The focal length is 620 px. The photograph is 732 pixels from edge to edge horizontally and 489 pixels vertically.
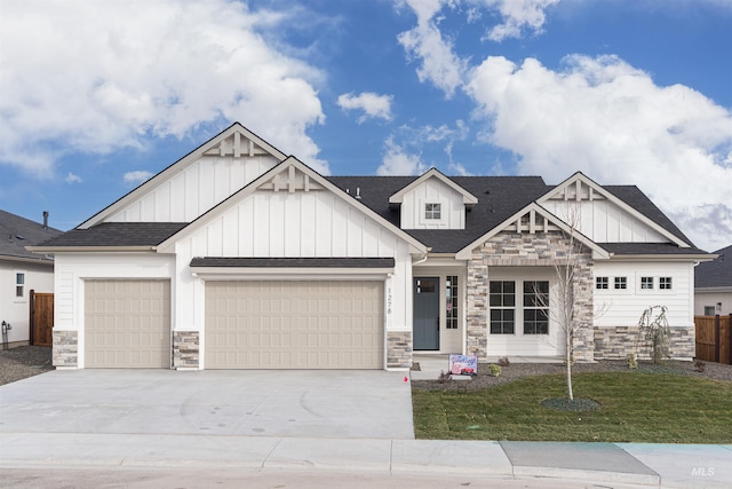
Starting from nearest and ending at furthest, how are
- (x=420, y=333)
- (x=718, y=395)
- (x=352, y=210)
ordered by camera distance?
(x=718, y=395)
(x=352, y=210)
(x=420, y=333)

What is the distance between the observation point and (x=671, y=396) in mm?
12766

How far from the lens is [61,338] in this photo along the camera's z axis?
16344mm

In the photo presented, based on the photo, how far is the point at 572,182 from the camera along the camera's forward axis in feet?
64.7

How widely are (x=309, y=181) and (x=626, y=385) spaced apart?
29.8 feet

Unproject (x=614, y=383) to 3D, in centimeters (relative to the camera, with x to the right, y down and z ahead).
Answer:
(574, 319, 1425)

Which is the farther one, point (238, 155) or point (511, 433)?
point (238, 155)

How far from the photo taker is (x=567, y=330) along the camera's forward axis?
12.2m

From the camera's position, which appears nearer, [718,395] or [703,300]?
[718,395]

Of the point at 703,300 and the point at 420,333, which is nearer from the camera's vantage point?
the point at 420,333

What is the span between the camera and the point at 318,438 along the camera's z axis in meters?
9.44

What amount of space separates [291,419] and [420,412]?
2322mm

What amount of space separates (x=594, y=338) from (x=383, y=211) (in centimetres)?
803

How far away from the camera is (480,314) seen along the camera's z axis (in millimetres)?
17875

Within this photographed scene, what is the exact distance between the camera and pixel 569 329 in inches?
478

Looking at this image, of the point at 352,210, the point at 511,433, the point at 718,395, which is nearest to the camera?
the point at 511,433

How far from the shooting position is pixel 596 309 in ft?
62.3

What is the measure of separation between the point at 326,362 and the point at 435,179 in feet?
24.4

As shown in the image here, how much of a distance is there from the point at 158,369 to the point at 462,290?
9105 mm

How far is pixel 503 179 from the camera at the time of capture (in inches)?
953

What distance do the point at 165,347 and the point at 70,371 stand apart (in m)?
2.42

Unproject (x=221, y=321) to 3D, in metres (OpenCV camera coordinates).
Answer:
(-3.78, 2.00, 16.12)

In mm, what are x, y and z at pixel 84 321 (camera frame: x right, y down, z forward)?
(-7514, 2042, 16453)
